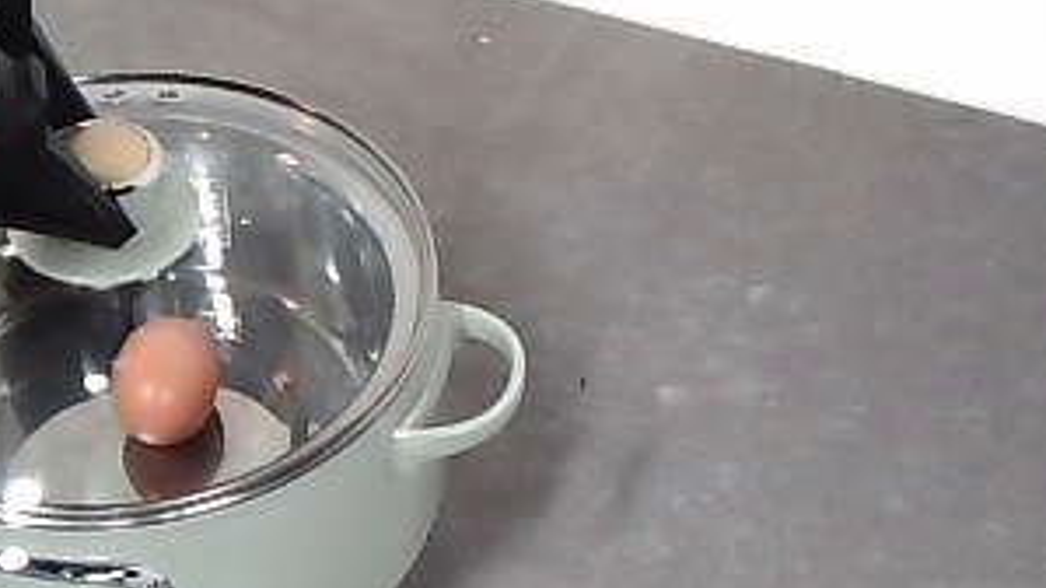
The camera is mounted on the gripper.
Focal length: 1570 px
**Question:** Of the pot and the egg seen at (x=169, y=362), which sits deeper in the scene?
A. the egg B. the pot
**Answer:** A. the egg

**Question:** Quick one: is the egg seen at (x=169, y=362) under 9 cm wide?
A. No B. Yes
**Answer:** B. Yes

**Question:** Kindly provide the distance between the pot seen at (x=92, y=572) and the egg seen at (x=169, y=362).
A. 21.5 cm B. 60.9 cm C. 12.8 cm D. 36.2 cm
**Answer:** C. 12.8 cm

